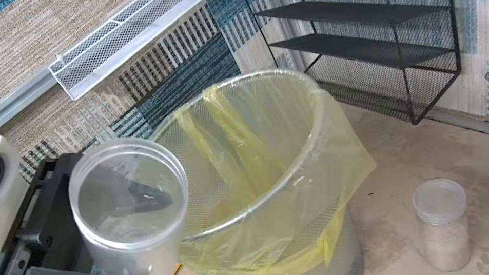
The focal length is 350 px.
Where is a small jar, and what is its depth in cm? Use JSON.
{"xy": [439, 195], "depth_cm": 41.7}
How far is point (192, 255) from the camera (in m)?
0.35
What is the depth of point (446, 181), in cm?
42.2
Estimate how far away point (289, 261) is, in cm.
37.0
